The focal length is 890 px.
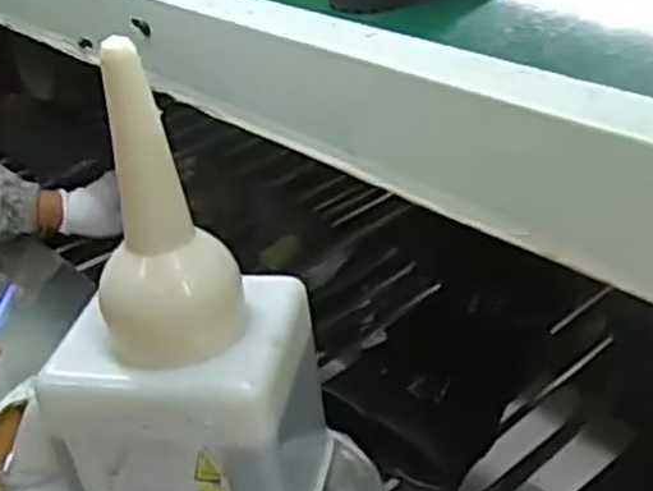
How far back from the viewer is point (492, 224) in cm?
47.5

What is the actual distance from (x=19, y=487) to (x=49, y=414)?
4.32 inches

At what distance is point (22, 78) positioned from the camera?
4.726 ft

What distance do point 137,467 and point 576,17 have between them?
40.1 centimetres

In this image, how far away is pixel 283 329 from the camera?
0.58 m

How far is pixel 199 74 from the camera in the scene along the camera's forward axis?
0.67 m

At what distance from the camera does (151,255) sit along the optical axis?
0.55m

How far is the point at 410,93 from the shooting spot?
1.604ft

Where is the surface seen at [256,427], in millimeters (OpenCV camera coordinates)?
(-42, 108, 537)

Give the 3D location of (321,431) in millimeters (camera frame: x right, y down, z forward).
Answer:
(-3, 140, 680)

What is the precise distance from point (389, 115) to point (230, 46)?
153 mm

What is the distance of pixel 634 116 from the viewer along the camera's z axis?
15.32 inches

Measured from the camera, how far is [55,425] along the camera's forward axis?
57.4 centimetres

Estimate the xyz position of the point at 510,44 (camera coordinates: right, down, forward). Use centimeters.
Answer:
(11.0, -12.0, 52.6)

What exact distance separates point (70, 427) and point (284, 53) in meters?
0.27

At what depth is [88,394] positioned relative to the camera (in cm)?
54.3

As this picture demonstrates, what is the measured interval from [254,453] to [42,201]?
0.66 metres
